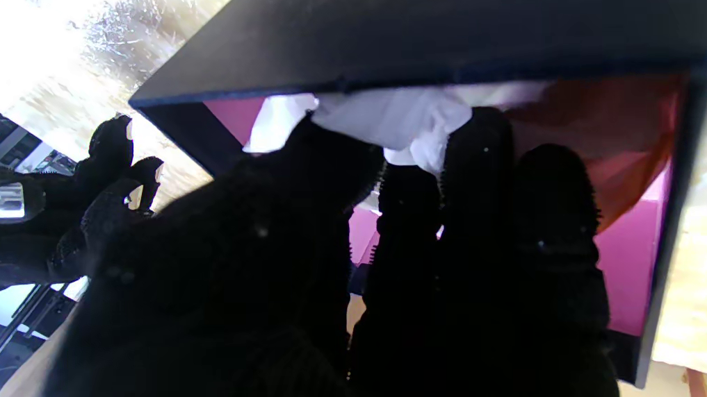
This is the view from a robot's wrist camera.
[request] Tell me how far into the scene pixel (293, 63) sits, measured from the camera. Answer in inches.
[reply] 2.9
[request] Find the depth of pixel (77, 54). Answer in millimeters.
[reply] 294
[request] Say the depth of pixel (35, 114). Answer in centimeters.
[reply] 52.0
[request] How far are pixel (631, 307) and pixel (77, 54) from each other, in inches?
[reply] 14.7
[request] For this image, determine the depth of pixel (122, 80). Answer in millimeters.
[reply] 296
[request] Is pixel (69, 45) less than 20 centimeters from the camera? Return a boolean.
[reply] False
